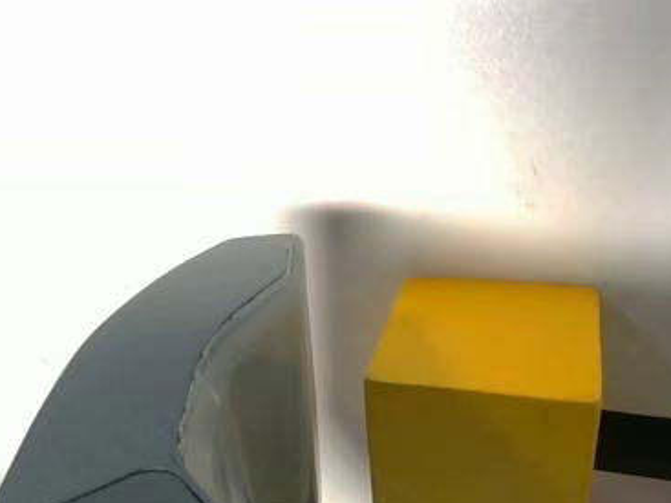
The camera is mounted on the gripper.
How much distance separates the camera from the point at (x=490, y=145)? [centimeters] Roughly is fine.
About 14 centimeters.
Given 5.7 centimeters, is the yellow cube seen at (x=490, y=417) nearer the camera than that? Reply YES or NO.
NO
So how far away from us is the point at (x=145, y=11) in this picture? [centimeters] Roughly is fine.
The point at (x=145, y=11) sits about 15 centimeters away.
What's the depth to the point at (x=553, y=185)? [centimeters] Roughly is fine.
Roughly 14 centimeters from the viewpoint.
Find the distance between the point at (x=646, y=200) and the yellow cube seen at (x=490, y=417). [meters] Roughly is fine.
0.05 meters
